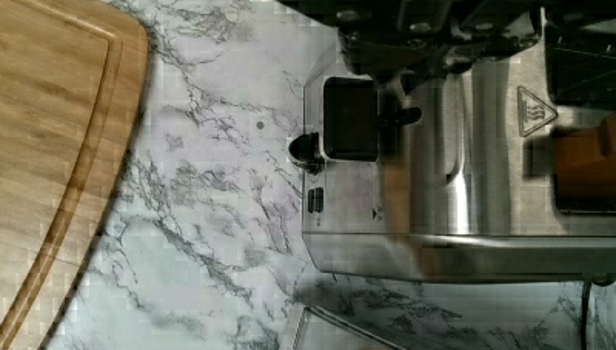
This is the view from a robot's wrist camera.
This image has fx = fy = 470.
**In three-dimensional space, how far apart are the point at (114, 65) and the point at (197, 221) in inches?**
4.7 inches.

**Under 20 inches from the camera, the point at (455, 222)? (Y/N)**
Y.

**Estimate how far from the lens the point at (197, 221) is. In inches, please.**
13.5 inches.

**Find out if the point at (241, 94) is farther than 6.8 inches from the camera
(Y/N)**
Y.

